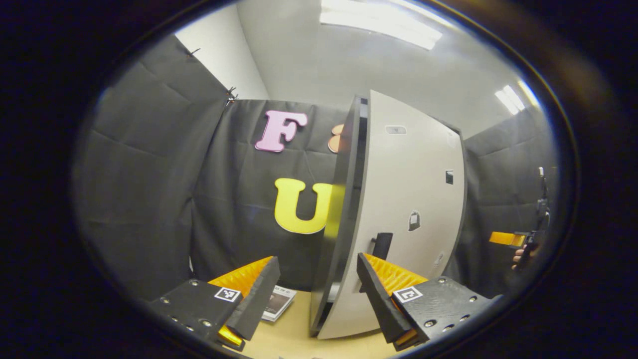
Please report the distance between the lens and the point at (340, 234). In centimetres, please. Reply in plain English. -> Along the camera's viewing axis, the point at (340, 234) is 31.9 cm out.
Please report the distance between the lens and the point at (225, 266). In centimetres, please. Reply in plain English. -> Along the camera's viewing axis, the point at (225, 266) is 70.6 cm out.
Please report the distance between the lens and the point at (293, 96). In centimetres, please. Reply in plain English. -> Along the camera's viewing axis, the point at (293, 96) is 238.1 cm out.
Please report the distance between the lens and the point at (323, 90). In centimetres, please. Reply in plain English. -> Along the camera's viewing axis, the point at (323, 90) is 208.3 cm out.
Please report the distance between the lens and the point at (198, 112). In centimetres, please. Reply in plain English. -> Along the camera's viewing axis, the point at (198, 112) is 69.2 cm out.
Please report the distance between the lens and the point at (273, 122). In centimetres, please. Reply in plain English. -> Along the camera's viewing axis, the point at (273, 122) is 95.7 cm out.
